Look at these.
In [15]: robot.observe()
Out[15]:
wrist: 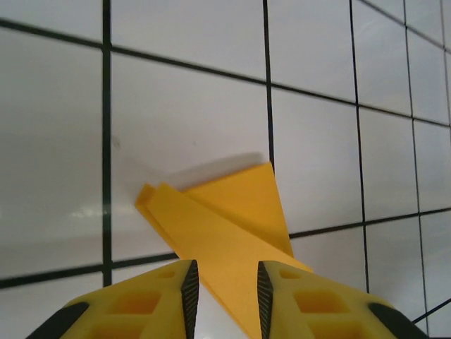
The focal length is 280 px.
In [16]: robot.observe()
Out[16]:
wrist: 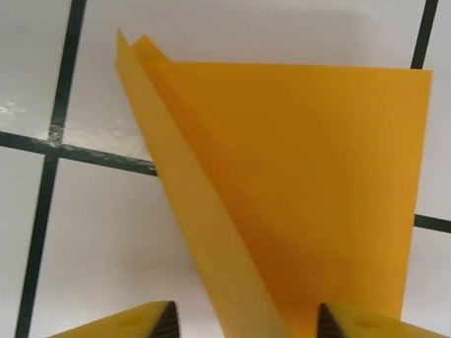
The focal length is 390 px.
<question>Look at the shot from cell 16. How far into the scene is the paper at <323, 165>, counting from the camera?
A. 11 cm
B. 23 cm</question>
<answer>A</answer>
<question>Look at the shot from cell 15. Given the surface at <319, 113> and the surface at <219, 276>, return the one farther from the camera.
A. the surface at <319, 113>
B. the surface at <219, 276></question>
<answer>A</answer>
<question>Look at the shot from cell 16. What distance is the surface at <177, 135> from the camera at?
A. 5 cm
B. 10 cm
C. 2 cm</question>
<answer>B</answer>
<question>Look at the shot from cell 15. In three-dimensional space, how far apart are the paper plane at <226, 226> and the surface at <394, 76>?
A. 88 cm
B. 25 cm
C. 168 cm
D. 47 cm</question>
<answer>B</answer>
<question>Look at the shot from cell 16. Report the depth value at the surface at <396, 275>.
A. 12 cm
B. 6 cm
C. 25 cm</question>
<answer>A</answer>
